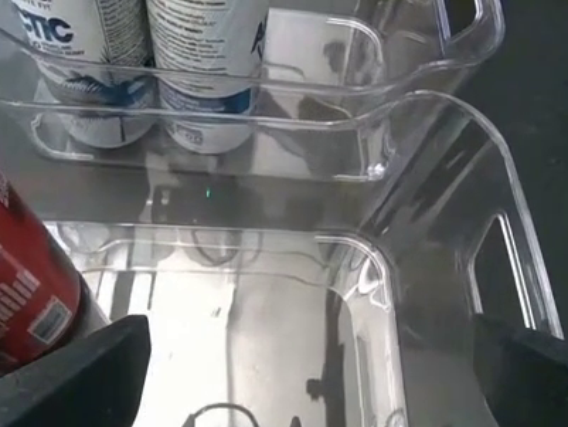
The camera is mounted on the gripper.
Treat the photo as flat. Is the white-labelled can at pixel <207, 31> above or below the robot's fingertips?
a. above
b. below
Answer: a. above
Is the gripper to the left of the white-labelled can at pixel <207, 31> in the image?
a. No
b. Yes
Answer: a. No
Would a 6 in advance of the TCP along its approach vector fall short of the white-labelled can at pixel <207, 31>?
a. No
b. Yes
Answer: a. No
